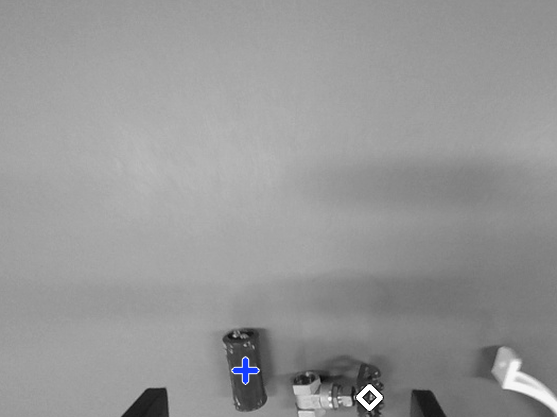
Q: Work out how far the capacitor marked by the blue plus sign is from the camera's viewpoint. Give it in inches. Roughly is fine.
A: ~13 in
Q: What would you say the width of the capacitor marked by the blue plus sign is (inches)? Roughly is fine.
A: ~1 in
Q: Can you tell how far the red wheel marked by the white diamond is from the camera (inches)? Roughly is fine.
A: ~12 in
